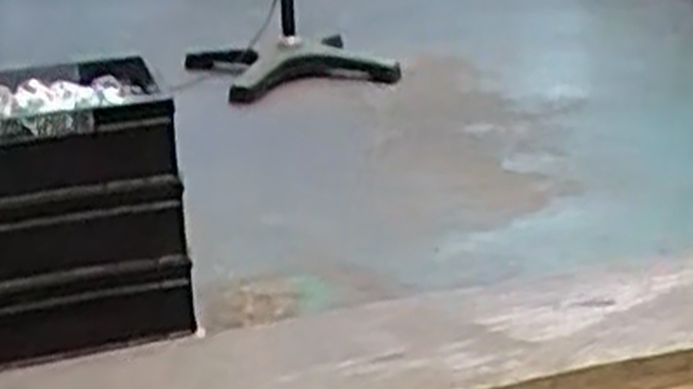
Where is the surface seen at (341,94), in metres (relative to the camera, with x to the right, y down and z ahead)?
(-0.012, -0.229, 2.586)

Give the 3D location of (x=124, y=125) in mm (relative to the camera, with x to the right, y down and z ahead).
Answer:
(-254, -78, 1298)

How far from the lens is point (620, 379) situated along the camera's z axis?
3.920 feet

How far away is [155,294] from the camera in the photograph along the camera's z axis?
137.3 centimetres

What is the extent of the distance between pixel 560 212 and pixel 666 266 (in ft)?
2.153

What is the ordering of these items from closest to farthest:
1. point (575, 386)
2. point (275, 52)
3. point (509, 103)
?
point (575, 386), point (509, 103), point (275, 52)

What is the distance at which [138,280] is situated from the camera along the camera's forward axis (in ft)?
4.446

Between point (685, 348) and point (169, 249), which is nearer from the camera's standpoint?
point (685, 348)

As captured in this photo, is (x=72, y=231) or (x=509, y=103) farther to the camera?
(x=509, y=103)

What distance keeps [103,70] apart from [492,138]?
1.025 meters

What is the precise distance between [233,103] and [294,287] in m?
1.041

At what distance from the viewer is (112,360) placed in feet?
4.167

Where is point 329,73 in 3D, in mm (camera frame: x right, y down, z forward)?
(-40, -283, 2650)

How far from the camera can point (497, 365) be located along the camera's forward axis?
118.0 centimetres

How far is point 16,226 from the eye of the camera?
1259 millimetres

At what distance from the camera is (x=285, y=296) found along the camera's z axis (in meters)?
1.756

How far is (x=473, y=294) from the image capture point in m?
1.311

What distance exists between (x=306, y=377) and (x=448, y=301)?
9.28 inches

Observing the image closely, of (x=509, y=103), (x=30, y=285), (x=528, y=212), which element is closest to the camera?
(x=30, y=285)

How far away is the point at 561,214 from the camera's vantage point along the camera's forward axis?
1982mm

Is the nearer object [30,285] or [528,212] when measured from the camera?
[30,285]

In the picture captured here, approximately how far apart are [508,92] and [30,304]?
4.605 ft

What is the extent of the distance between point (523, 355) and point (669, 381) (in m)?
0.160
